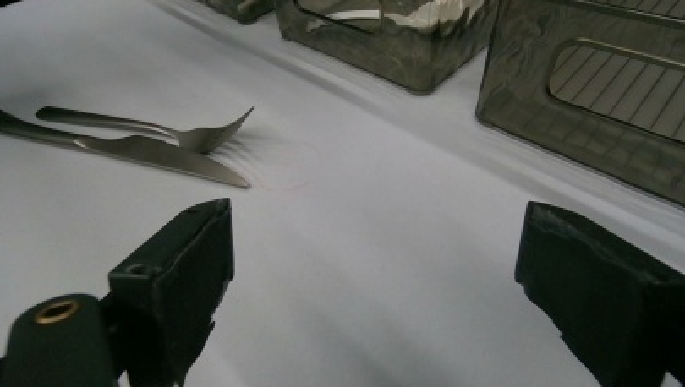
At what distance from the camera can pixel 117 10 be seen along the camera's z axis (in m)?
0.387

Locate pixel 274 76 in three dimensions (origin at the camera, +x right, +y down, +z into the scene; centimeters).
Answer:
(-5.0, -8.6, 26.9)

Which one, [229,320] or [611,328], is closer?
[611,328]

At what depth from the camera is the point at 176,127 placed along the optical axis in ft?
0.798

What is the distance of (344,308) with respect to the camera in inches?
5.97

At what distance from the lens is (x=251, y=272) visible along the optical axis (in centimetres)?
16.7

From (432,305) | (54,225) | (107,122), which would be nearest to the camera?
(432,305)

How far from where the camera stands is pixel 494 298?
14.8 centimetres

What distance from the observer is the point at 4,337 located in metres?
0.160

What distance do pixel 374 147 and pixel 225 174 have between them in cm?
8.5

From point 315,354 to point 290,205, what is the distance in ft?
0.249

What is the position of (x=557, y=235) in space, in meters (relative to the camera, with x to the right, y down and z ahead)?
(0.043, 0.008, 0.073)

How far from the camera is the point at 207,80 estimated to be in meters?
0.277

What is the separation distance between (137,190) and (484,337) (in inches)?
7.60

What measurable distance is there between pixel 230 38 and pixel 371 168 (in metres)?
0.204

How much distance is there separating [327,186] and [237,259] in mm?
59

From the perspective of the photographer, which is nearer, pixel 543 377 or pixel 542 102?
pixel 543 377

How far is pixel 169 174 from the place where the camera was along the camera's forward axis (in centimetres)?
21.3

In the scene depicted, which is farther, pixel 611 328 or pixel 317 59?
pixel 317 59

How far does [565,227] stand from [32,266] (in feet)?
0.752

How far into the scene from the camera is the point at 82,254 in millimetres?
184

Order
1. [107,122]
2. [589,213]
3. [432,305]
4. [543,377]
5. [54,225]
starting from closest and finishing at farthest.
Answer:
[543,377], [432,305], [589,213], [54,225], [107,122]

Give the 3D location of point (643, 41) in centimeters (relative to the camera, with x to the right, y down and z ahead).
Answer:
(11.3, -5.7, 13.8)
